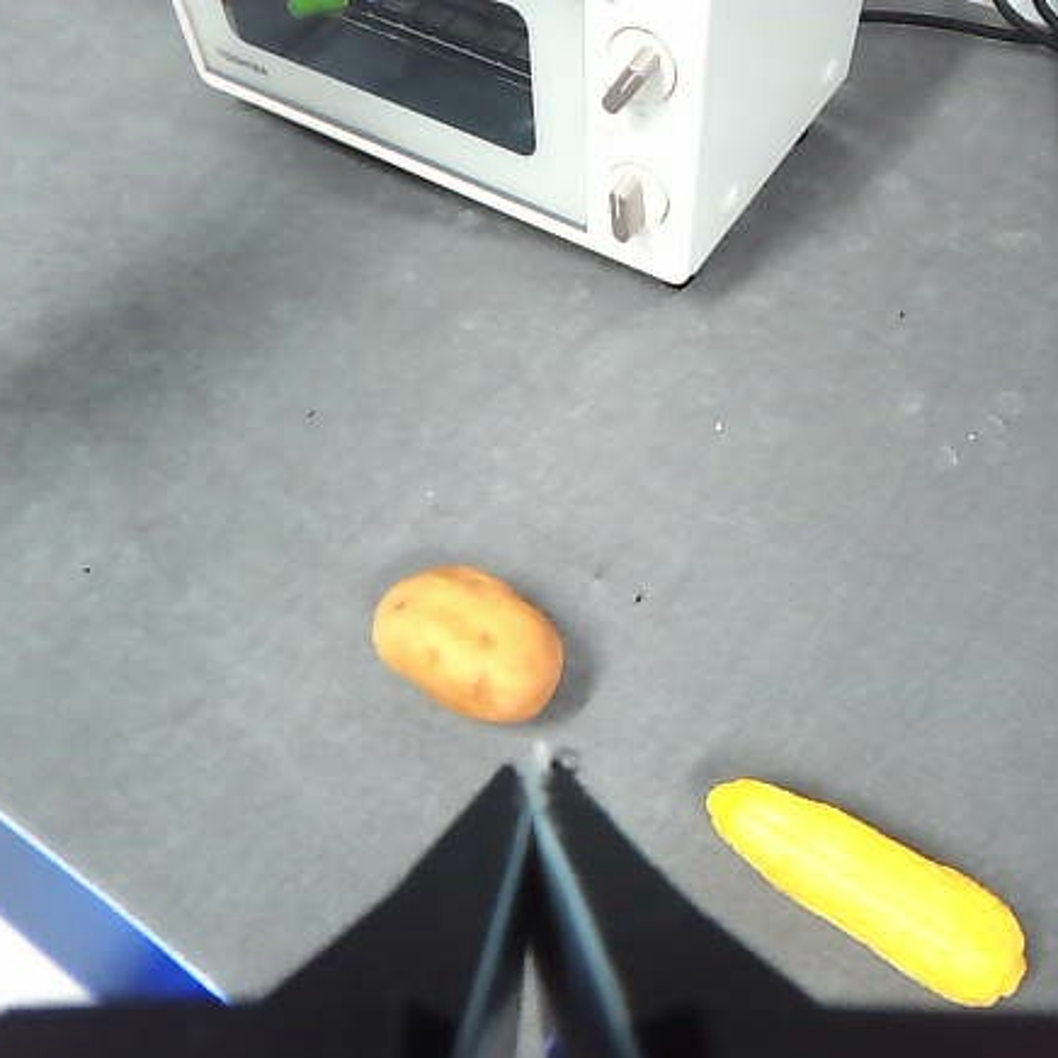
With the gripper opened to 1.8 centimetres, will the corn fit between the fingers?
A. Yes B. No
B
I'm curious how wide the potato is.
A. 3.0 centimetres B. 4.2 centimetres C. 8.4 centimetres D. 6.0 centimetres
D
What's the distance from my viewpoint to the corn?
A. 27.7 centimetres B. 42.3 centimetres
B
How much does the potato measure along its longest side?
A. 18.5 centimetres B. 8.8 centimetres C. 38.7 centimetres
B
